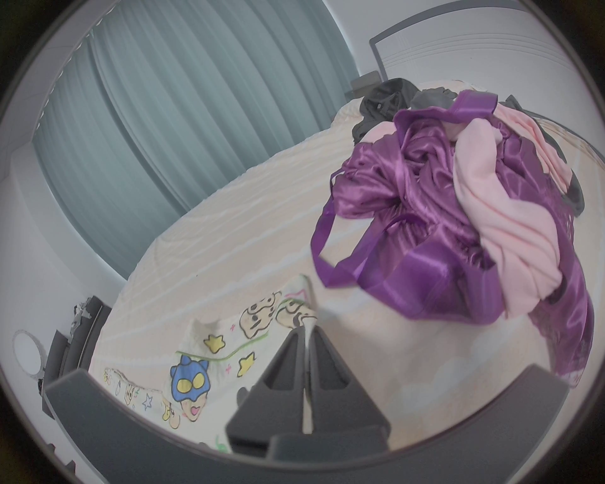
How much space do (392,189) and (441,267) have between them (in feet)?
0.30

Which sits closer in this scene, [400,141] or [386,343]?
[386,343]

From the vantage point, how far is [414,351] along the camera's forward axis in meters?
0.07

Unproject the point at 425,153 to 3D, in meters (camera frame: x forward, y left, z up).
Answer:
(0.118, -0.116, 0.083)

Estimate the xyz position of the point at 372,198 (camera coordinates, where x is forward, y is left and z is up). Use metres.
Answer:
(0.152, -0.071, 0.044)

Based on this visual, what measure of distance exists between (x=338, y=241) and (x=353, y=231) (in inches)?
0.73

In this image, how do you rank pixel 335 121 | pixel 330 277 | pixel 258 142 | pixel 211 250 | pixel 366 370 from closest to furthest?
pixel 366 370
pixel 330 277
pixel 211 250
pixel 335 121
pixel 258 142

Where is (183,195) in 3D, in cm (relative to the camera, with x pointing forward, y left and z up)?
(112.1, 96.4, 37.9)

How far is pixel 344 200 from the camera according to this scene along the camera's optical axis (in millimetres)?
175

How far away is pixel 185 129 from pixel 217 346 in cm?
137.1

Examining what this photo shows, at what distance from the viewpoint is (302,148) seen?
0.62 m

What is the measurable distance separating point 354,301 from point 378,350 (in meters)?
0.04

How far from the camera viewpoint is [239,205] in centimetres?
42.2

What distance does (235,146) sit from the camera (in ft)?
3.33

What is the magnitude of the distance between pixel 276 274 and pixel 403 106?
0.37m

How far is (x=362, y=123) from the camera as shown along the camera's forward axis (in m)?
0.29

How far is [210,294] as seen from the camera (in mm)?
201

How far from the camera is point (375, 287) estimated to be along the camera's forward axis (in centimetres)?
9.3

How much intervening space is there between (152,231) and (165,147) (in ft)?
2.60

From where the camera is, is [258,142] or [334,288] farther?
[258,142]

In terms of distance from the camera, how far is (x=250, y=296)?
0.17 m

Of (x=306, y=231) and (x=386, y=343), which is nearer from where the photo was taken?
(x=386, y=343)

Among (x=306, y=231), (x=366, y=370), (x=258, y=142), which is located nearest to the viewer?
(x=366, y=370)
